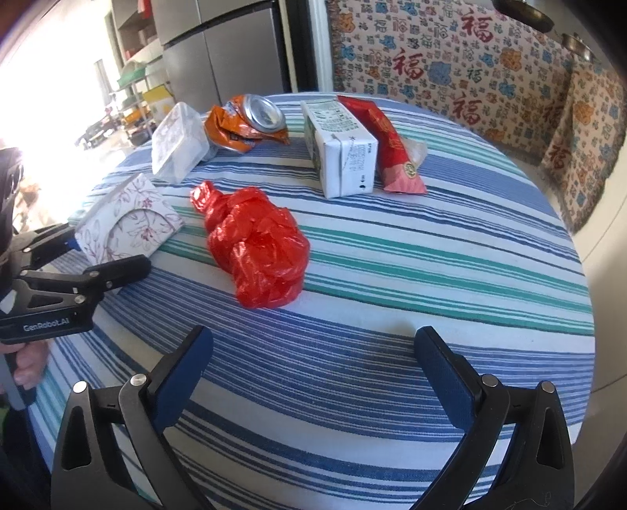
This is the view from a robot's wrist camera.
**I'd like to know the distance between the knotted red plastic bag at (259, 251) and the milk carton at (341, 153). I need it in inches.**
3.6 inches

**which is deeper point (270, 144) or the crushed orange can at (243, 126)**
point (270, 144)

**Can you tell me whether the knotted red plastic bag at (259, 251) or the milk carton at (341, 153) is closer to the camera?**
the knotted red plastic bag

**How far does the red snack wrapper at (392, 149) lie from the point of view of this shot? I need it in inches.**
6.7 inches

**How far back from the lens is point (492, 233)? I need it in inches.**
6.0 inches

